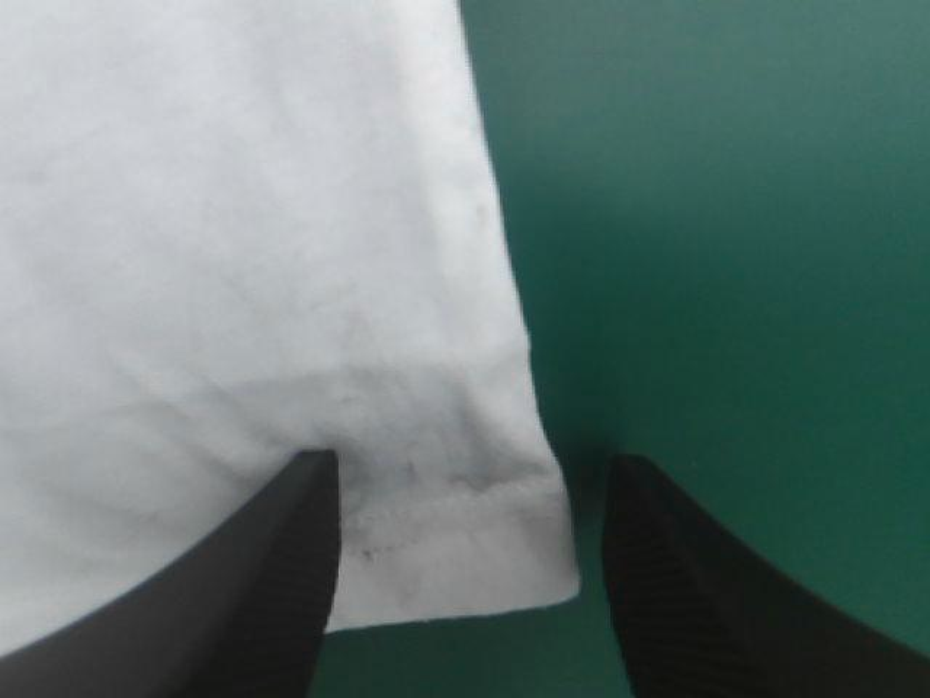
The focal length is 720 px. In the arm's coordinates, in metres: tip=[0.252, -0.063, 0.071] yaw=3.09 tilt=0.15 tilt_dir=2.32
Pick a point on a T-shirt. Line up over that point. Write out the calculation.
T-shirt: pixel (451, 553)
Where the gripper would land: (471, 504)
Error right in the picture ≈ -0.003 m
Error up in the picture ≈ -0.010 m
Picture right, in the arm's axes = (cos(yaw), sin(yaw)) = (cos(3.09), sin(3.09)) = (-0.999, 0.052)
Picture up, in the arm's axes = (-sin(yaw), cos(yaw)) = (-0.052, -0.999)
Move = error right × picture right + error up × picture up = -0.003 × (-0.999, 0.052) + (-0.010) × (-0.052, -0.999) = (0.004, 0.010) m
New position = tip + move = (0.252, -0.063) + (0.004, 0.010) = (0.256, -0.053) m
Distance to move = √(0.004² + 0.010²) = 0.011 m
Already lined up (within 0.02 m)? 0.011 < 0.02, so yes
